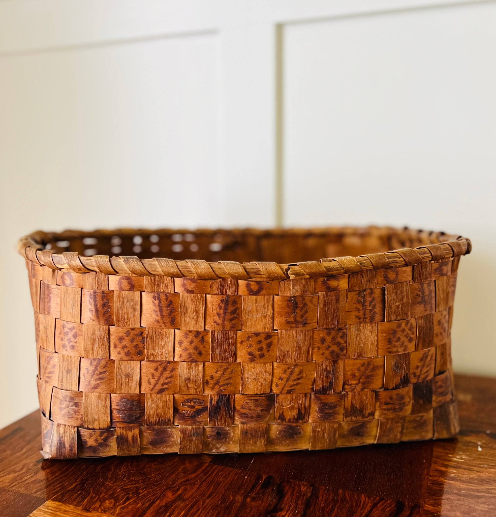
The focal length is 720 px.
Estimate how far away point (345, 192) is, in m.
0.906
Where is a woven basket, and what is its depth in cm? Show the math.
Pixel: (242, 339)
Endpoints: (38, 342), (447, 333)
Size in the image = sqrt((447 - 38)^2 + (342 - 333)^2) = 409 px
Physical size: about 35.3 cm
Distance from the camera = focal length * physical size / size in the image = 720 * 35.3 / 409 = 62.1 cm
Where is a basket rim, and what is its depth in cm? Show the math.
Pixel: (241, 269)
Endpoints: (20, 254), (470, 247)
Size in the image = sqrt((470 - 20)^2 + (254 - 247)^2) = 450 px
Physical size: about 37.7 cm
Distance from the camera = focal length * physical size / size in the image = 720 * 37.7 / 450 = 60.3 cm
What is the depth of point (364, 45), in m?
0.873
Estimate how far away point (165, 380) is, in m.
0.613
